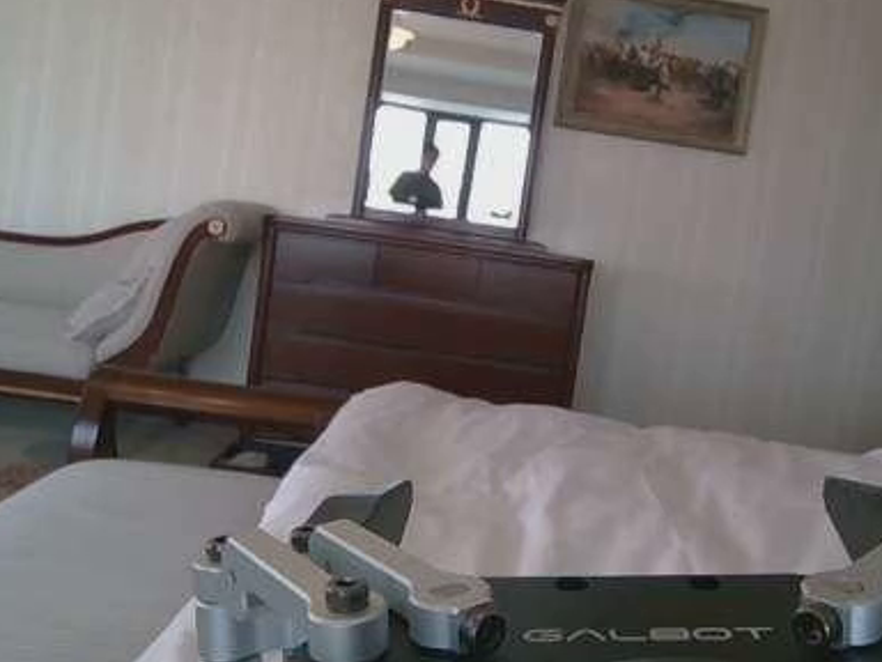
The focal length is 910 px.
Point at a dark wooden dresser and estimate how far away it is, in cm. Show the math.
Position in the image: (366, 302)
Opposite edges: (259, 299), (580, 336)
Apparent span = √((580 − 259)² + (336 − 299)²) = 323 px
Real span ≈ 113.9 cm
Depth = focal length × real span / apparent span = 910 × 113.9 / 323 = 320.9 cm
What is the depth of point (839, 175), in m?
3.848
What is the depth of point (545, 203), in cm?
373.5
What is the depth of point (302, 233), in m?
3.165
